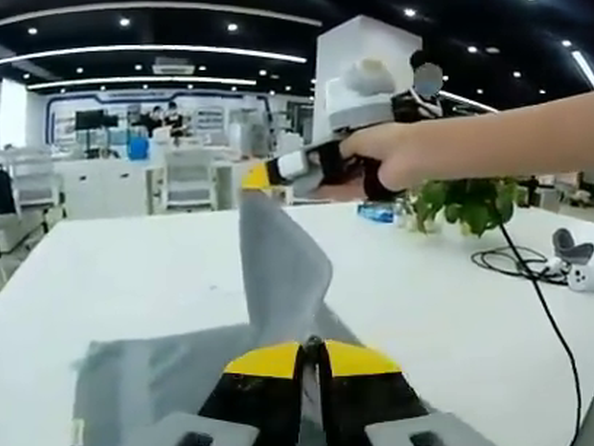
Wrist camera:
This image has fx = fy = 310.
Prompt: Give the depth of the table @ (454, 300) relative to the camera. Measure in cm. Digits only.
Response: 54.8

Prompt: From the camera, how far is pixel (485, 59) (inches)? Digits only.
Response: 146.8

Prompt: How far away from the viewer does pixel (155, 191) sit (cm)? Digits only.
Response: 267.0

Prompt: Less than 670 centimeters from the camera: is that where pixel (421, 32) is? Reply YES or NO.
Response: YES

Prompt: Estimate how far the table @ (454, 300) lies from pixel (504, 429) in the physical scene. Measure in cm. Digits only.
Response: 33.4

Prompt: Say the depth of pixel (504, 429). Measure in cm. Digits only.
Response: 23.6

